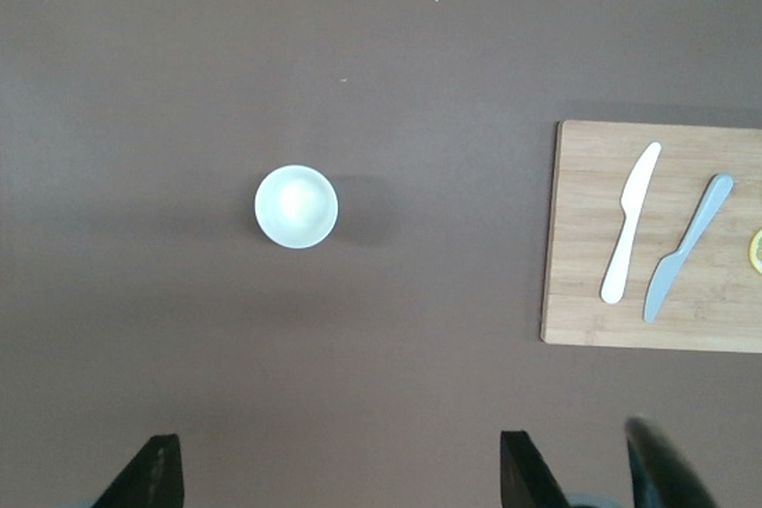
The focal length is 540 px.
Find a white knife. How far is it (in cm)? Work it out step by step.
Location: (641, 175)
Opposite edges: (607, 301), (647, 149)
Size in pixels = √((647 − 607)² + (301 − 149)²) = 157 px
True size ≈ 16.5 cm
Depth = focal length × true size ÷ size in pixels = 540 × 16.5 ÷ 157 = 56.8 cm
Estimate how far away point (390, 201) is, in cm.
57.8
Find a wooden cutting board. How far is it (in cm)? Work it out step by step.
Location: (722, 307)
Opposite edges: (680, 347), (690, 127)
Size in pixels = √((690 − 680)² + (347 − 127)²) = 220 px
True size ≈ 23.6 cm
Depth = focal length × true size ÷ size in pixels = 540 × 23.6 ÷ 220 = 57.9 cm
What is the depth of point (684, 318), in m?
0.579
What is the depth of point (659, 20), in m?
0.554
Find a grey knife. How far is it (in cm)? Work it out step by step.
Location: (718, 189)
Opposite edges: (643, 313), (726, 174)
Size in pixels = √((726 − 643)² + (313 − 174)²) = 162 px
True size ≈ 16.8 cm
Depth = focal length × true size ÷ size in pixels = 540 × 16.8 ÷ 162 = 56.0 cm
